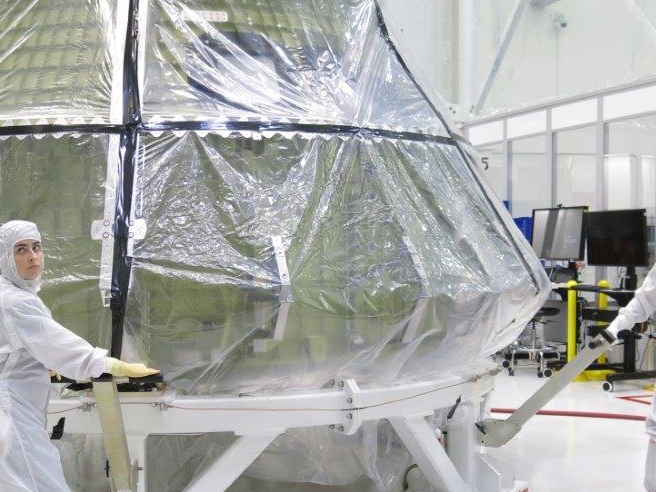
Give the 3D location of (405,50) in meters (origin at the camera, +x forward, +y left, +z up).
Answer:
(6.03, -0.44, 1.12)

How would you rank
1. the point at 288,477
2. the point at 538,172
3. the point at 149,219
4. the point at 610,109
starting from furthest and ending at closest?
1. the point at 538,172
2. the point at 610,109
3. the point at 288,477
4. the point at 149,219

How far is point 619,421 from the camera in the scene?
26.1 ft

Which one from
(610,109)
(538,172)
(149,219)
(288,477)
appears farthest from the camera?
(538,172)

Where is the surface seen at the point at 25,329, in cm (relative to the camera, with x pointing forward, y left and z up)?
(345, 104, -29)

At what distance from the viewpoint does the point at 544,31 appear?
11798mm

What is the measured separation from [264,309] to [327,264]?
41cm

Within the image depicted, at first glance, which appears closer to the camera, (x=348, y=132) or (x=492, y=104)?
(x=348, y=132)

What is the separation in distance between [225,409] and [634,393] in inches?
233

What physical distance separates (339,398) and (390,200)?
1006 mm

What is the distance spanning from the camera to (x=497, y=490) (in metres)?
5.31

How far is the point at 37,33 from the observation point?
17.0 ft

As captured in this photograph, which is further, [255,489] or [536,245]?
[536,245]

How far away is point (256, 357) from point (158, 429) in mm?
534

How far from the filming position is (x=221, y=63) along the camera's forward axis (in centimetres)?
509

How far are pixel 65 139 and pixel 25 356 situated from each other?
56.1 inches

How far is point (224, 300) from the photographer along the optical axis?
14.4 ft

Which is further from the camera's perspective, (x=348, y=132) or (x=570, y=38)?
(x=570, y=38)

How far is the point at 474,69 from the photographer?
43.1 feet

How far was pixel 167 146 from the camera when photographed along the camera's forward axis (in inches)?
183

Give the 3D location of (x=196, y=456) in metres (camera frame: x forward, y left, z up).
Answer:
(5.01, 0.65, -1.05)

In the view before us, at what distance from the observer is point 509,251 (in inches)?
221

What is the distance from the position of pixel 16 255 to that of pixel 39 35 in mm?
2022
